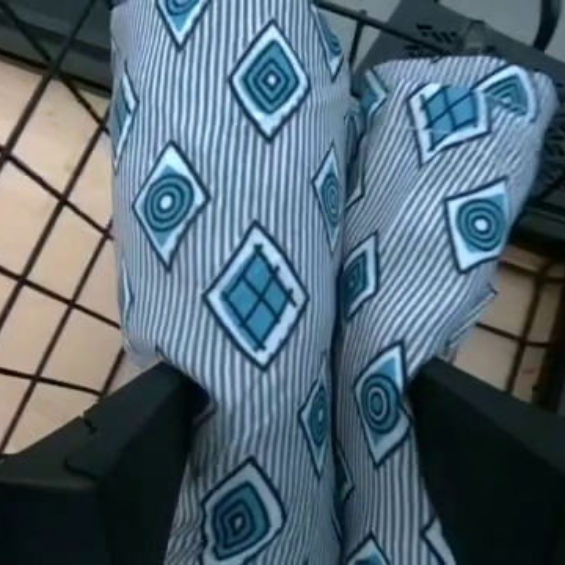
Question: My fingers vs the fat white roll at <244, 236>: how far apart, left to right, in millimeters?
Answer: It's 10 mm to the left.

